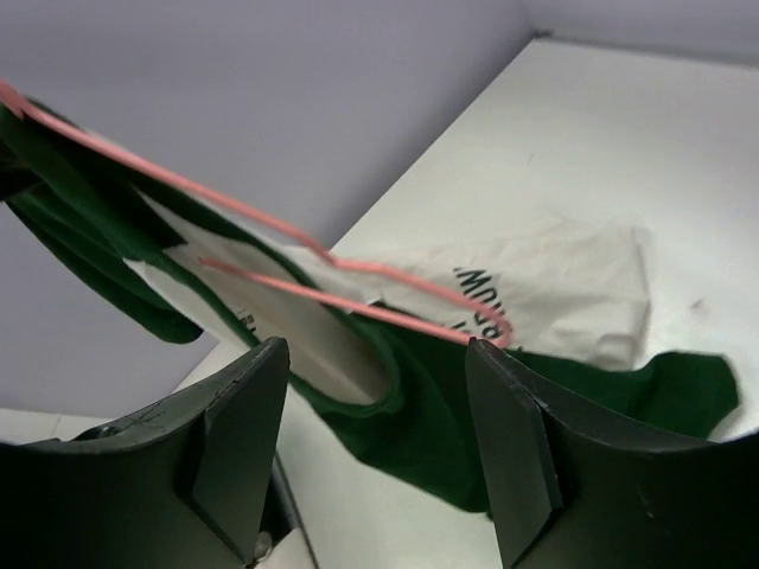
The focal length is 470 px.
Tell me whether the shirt at (557, 285) sits left of the fingers. (yes/no)
no
